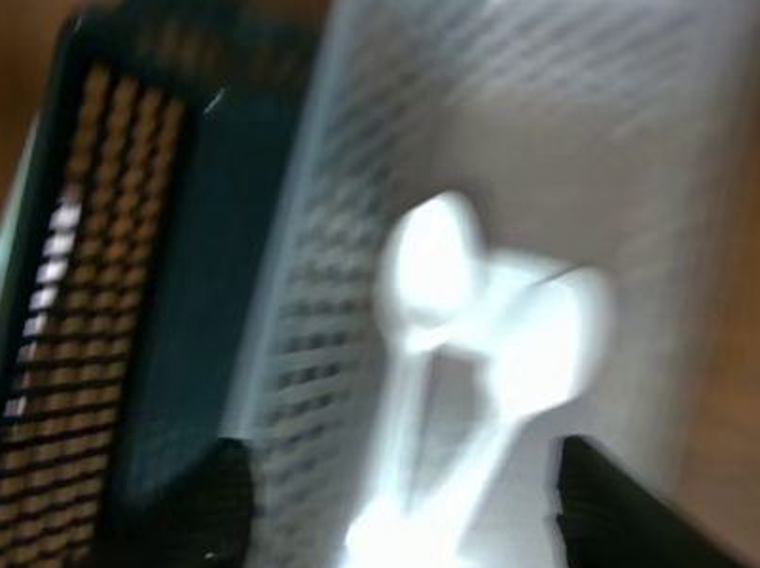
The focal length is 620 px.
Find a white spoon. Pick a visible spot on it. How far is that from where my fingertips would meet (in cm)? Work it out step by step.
Where the fingertips would meet: at (393, 488), depth ≈ 9.5 cm
White spoon: at (554, 337), depth ≈ 25.5 cm
Forward = object depth − fingertip depth = 25.5 − 9.5 = 16.0 cm
Right of the fingertips ≈ 6.6 cm
Down from the fingertips ≈ -0.4 cm
Total distance = √(forward² + right² + down²) = √(16.0² + 6.6² + (-0.4)²) = 17.3 cm
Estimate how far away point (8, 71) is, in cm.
37.7
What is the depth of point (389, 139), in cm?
25.2
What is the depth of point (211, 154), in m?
0.311
